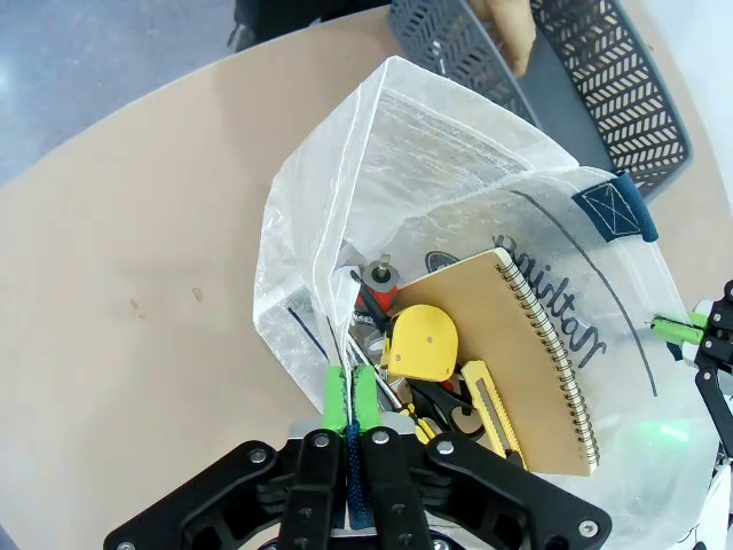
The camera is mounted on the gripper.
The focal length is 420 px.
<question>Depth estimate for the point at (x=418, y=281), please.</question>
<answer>12.1 inches</answer>
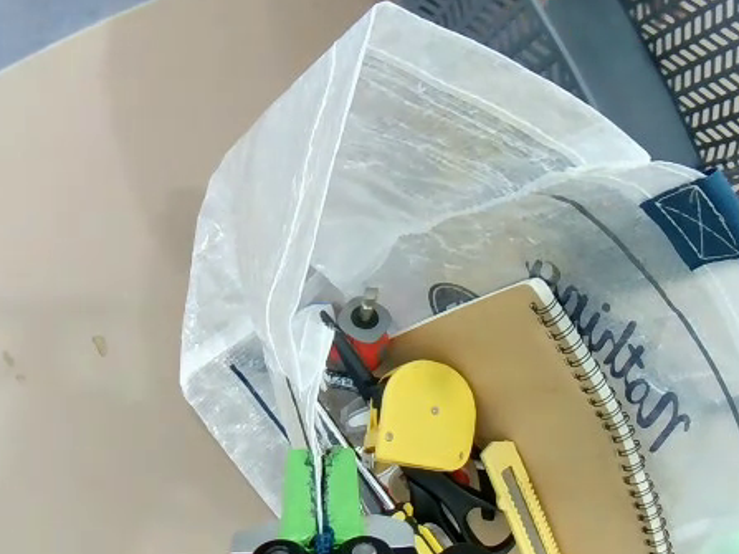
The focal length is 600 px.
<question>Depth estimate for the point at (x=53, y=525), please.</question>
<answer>12.4 inches</answer>
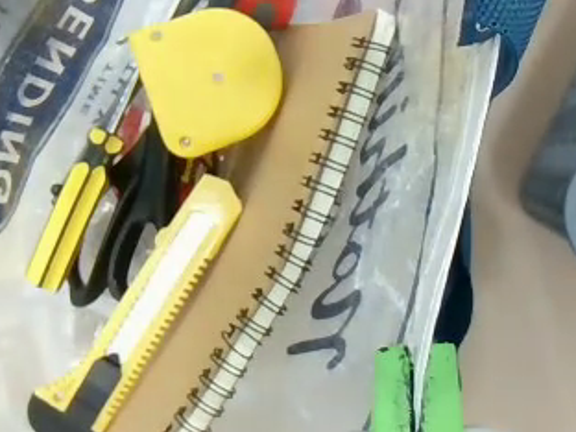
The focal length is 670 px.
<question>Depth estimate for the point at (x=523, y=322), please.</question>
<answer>14.2 inches</answer>
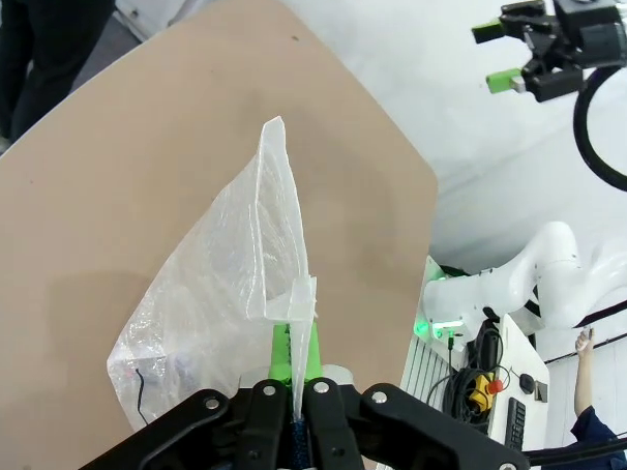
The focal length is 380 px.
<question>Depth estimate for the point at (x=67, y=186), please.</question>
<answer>12.5 inches</answer>
